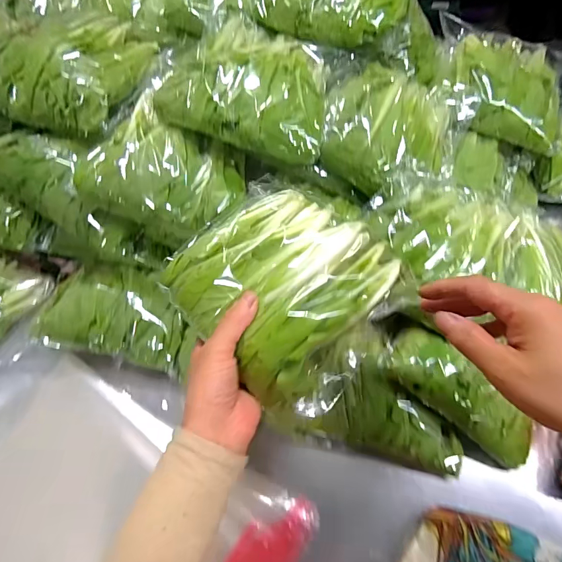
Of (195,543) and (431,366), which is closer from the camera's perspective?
(195,543)

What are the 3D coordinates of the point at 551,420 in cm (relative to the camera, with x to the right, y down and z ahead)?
(15.6, 8.0, 22.3)

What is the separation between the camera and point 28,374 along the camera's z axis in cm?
52.3

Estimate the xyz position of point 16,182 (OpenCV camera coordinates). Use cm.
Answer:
(-32.2, -11.9, 47.1)

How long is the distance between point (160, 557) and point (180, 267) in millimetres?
217

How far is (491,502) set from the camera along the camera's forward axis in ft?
1.464

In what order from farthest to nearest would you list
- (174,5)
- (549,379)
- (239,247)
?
(174,5), (239,247), (549,379)

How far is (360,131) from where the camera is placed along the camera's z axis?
18.30 inches

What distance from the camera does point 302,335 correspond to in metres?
0.309

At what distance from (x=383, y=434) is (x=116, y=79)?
0.521m

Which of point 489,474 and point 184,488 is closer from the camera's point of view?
point 184,488

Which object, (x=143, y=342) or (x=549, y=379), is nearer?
(x=549, y=379)

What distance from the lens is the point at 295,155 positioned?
1.465 ft

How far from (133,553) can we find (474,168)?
575 millimetres

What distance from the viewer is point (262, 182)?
0.430 m

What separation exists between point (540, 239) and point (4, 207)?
68.3 cm

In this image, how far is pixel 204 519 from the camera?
0.271 m

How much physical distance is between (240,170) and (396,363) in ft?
1.026

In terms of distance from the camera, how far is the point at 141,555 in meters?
0.251

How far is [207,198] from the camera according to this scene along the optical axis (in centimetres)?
46.3

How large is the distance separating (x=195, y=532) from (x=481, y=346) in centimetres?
22.9

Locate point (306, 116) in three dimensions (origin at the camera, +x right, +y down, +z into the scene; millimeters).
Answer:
(29, -186, 439)

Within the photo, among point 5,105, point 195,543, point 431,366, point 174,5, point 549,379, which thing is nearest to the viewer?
point 549,379
